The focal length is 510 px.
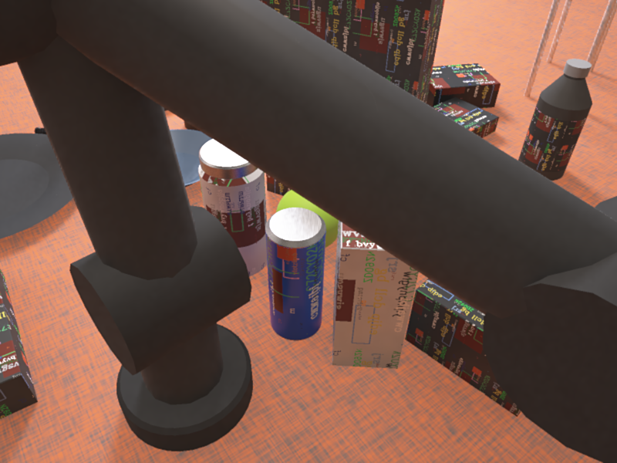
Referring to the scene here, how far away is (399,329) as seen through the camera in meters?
0.450

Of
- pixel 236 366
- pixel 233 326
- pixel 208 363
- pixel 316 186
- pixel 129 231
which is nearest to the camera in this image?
pixel 316 186

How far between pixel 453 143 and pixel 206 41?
113 millimetres

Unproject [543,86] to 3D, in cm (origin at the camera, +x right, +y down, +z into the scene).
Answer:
(44.5, -27.4, 96.6)

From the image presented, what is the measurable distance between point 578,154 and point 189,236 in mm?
677

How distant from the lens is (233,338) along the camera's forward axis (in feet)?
1.545

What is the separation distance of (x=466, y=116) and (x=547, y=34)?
21.5 cm

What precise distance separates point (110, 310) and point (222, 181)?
20.3 cm

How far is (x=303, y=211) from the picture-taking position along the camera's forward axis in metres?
0.455

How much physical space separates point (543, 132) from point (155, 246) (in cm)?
57.6

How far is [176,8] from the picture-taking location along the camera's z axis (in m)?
0.217

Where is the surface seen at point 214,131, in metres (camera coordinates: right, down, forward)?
(-0.043, -0.046, 0.235)

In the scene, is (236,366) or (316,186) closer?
(316,186)

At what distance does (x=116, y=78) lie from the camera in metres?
0.267

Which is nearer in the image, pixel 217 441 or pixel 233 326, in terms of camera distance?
pixel 217 441

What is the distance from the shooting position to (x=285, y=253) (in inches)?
16.98

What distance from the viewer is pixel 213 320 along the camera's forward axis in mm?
368

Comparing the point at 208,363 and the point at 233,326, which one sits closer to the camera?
the point at 208,363

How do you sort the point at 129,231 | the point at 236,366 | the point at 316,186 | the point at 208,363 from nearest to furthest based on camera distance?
1. the point at 316,186
2. the point at 129,231
3. the point at 208,363
4. the point at 236,366

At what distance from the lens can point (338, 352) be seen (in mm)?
476

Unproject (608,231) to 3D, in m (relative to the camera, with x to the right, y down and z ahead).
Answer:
(0.124, 0.000, 0.211)

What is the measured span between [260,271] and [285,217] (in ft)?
0.502

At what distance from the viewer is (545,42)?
866mm
